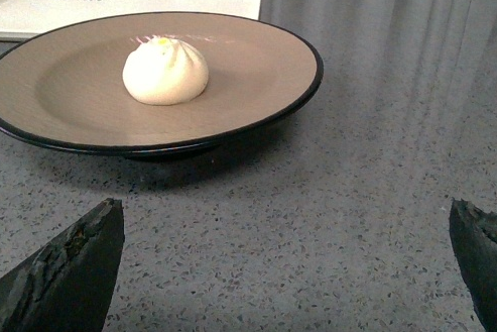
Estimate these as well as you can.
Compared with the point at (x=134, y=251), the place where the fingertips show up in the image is higher.
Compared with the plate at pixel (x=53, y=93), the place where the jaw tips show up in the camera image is lower.
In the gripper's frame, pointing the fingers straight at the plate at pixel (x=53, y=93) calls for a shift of 0.136 m to the left and 0.047 m down.
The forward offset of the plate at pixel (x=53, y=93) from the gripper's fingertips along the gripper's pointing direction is 0.162 m.
